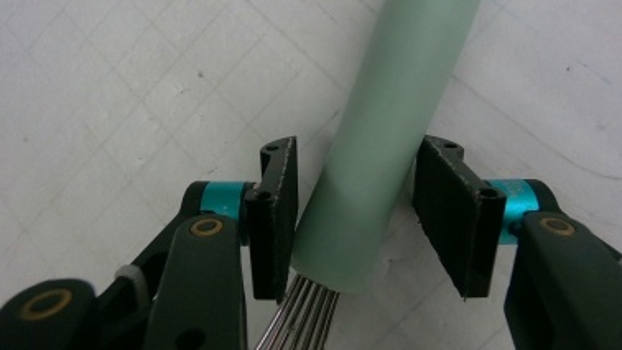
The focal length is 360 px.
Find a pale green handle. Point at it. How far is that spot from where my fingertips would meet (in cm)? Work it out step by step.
Where the fingertips would meet: at (349, 173), depth: about 11.2 cm
Pale green handle: at (430, 5), depth: about 9.7 cm
Forward = object depth - fingertip depth = 9.7 - 11.2 = -1.5 cm
Right of the fingertips: about 2.1 cm
Down from the fingertips: about -4.6 cm
Total distance = sqrt(forward^2 + right^2 + down^2) = sqrt((-1.5)^2 + 2.1^2 + (-4.6)^2) = 5.3 cm
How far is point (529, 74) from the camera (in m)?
0.105
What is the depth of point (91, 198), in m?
0.136
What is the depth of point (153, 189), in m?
0.130
